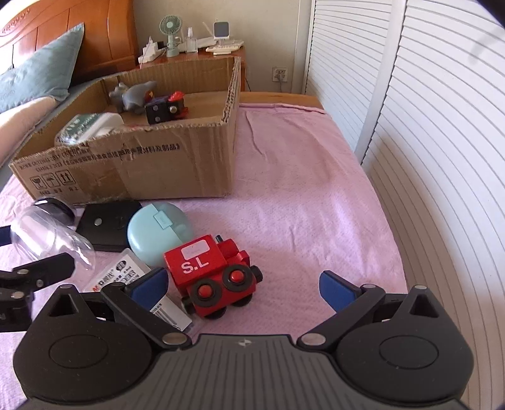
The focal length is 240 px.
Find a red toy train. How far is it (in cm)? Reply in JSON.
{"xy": [213, 276], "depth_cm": 14.2}
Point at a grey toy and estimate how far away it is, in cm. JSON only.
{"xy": [130, 98], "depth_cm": 27.9}
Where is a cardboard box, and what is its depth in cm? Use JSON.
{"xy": [183, 158], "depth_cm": 17.3}
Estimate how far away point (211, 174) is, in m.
0.19
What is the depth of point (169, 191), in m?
0.20
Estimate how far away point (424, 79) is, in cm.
27.0
